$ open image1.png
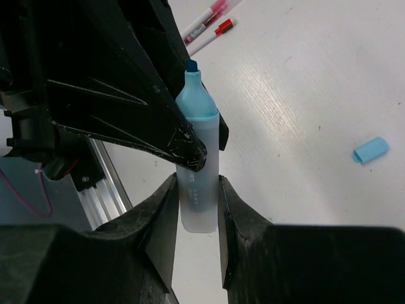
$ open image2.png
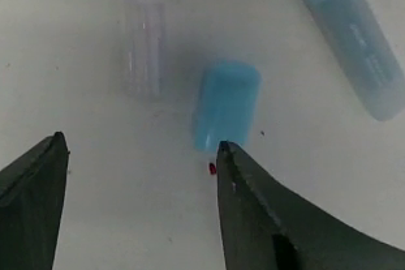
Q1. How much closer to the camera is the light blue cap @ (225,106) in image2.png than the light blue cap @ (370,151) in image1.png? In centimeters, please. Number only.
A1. 12.9

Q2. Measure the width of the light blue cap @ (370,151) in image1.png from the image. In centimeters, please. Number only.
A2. 2.5

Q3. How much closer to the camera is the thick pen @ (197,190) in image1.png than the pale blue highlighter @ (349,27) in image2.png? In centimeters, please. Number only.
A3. 9.2

